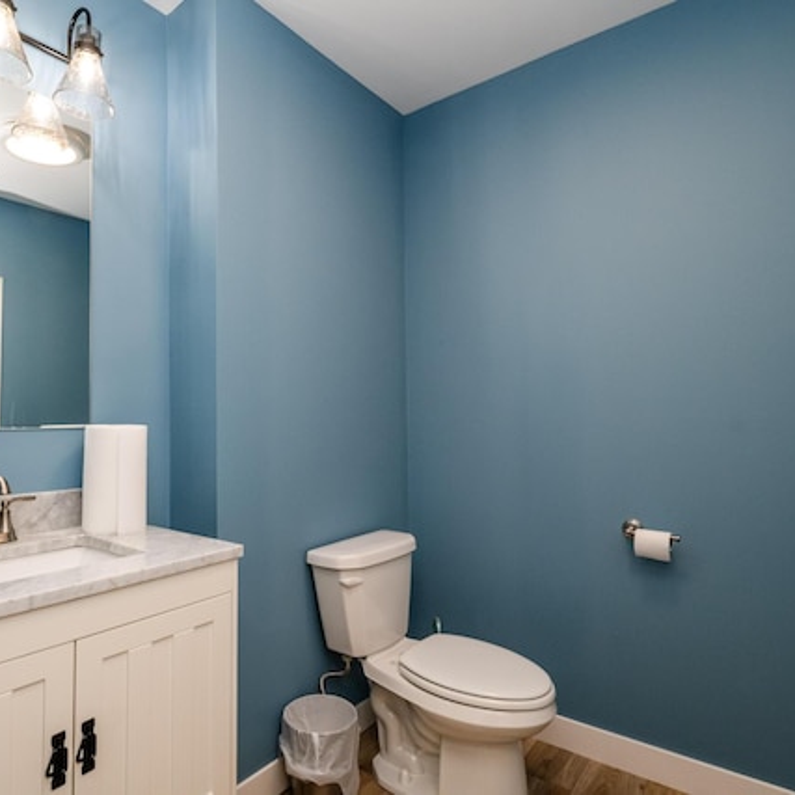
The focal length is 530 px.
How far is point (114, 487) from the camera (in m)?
1.441
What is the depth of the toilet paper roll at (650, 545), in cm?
170.6
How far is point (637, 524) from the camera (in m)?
1.790
